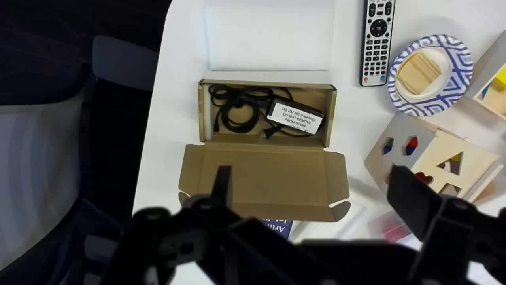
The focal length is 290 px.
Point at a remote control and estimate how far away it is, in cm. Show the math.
Pixel: (378, 17)
Edges: (363, 42), (390, 43)
Span in the image = sqrt((390 - 363)^2 + (43 - 42)^2) = 27 px
Real span: about 4.9 cm
Distance = focal length * real span / span in the image = 290 * 4.9 / 27 = 52.6 cm
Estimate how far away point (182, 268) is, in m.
0.791
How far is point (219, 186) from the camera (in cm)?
13.3
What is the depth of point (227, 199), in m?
0.130
